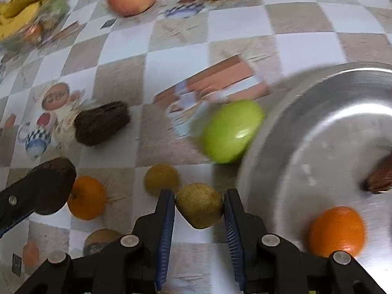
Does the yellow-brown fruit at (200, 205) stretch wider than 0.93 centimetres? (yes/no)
yes

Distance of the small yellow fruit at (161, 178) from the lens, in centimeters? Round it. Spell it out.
seventeen centimetres

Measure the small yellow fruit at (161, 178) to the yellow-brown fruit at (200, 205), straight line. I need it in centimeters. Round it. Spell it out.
six centimetres

